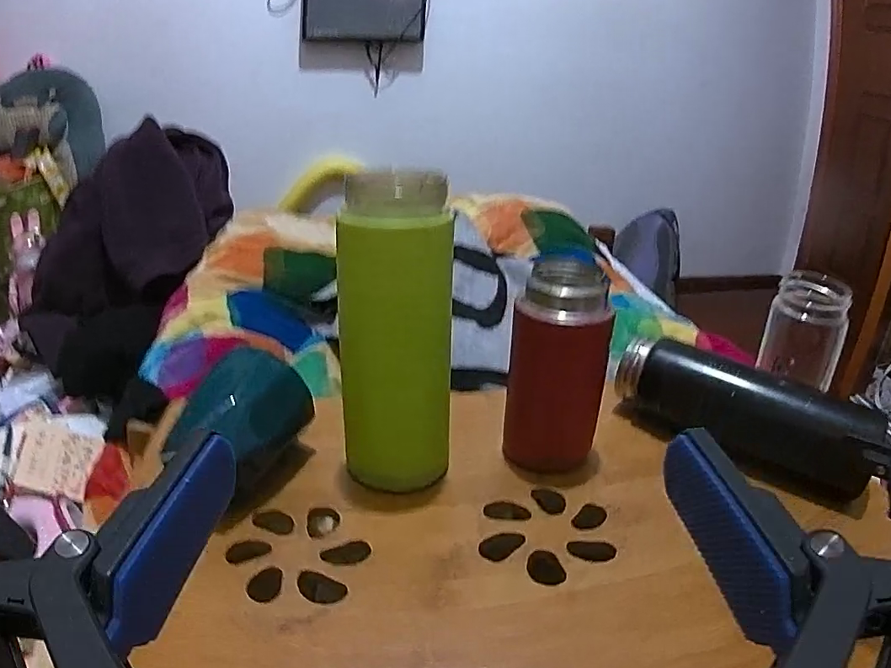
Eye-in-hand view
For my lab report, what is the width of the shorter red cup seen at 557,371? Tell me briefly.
5.7 cm
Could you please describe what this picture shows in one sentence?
A gripper with two blue-padded fingers is held over a wooden surface with petal-shaped cutouts, where several bottle- or cup-like containers stand or lie in front of a colourful blanket in a cluttered room.
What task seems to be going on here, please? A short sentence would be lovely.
The open gripper seems to be about to pick up or rearrange the containers on the wooden surface.
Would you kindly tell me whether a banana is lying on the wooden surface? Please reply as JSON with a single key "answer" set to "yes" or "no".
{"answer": "no"}
